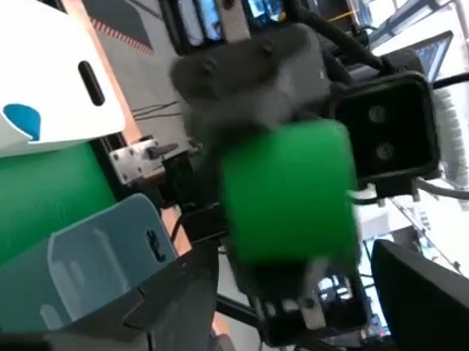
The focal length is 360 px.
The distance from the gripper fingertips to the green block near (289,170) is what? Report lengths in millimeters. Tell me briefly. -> Measured at the fingertips, my distance to the green block near (289,170) is 34 mm.
